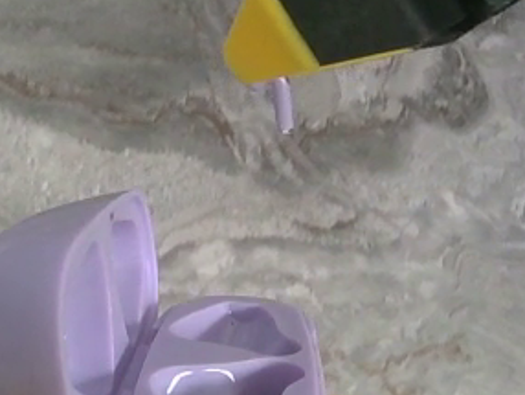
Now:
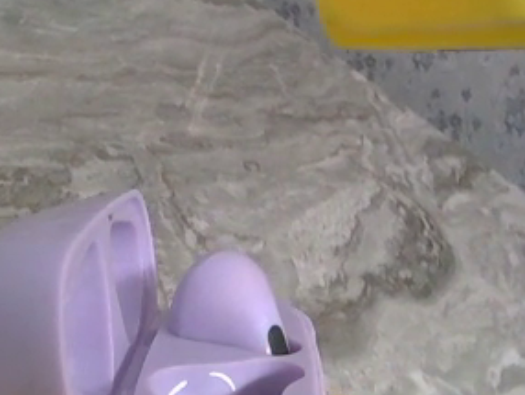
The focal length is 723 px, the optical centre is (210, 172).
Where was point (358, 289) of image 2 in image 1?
[397, 110]
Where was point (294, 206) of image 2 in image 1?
hidden
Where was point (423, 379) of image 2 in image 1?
[453, 200]
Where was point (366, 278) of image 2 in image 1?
[404, 101]
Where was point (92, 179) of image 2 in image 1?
out of view
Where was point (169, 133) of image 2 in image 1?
out of view
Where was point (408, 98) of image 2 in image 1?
out of view
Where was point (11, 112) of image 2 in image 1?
out of view
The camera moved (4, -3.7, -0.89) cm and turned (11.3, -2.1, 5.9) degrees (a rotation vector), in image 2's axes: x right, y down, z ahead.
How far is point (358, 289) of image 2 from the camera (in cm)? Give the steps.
Match in image 1: (397, 110)
Lens distortion: small
Without the rotation = (397, 110) rotated by (-11.3, 2.1, -5.9) degrees = (425, 232)
Disparity in x = 425 - 358 = 67 px
Pixels from centre = 425 - 210 = 215 px
Depth = (focal length × move right - pixels from centre × move ahead) / disparity = (723 × 4 - 215 × (-0.89)) / 67 = (2892 - (-191.35)) / 67 = 3083.35 / 67 = 46.0 cm
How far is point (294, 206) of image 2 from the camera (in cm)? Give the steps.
Match in image 1: hidden, so can't triangulate
Depth by eye ≈ 50.6 cm
